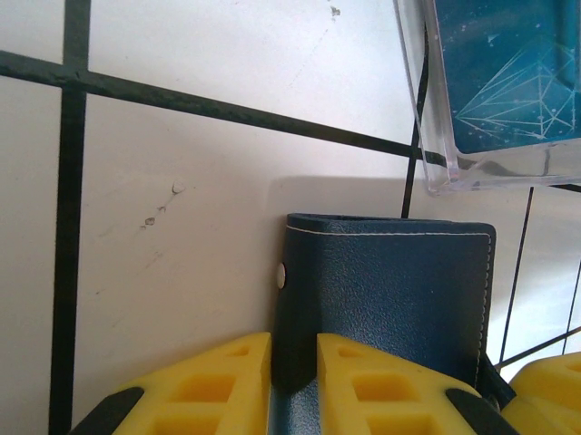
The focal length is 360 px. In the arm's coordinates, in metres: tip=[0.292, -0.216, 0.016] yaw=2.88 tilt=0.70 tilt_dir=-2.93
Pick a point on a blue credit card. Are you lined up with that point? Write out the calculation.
Blue credit card: pixel (511, 50)
Where the gripper would land if lowered vertically: (294, 350)
Gap right in the image ≈ 0.060 m
Gap up in the image ≈ 0.079 m
Image right, in the arm's axes = (cos(yaw), sin(yaw)) = (cos(2.88), sin(2.88)) = (-0.966, 0.259)
Image up, in the arm's axes = (-sin(yaw), cos(yaw)) = (-0.259, -0.966)
Move = gap right × image right + gap up × image up = 0.060 × (-0.966, 0.259) + 0.079 × (-0.259, -0.966) = (-0.078, -0.061) m
Target = tip + move = (0.292, -0.216) + (-0.078, -0.061) = (0.214, -0.277) m
Distance to move = √((-0.078)² + (-0.061)²) = 0.099 m
Lined up (within 0.02 m)? 0.099 ≥ 0.02, so no
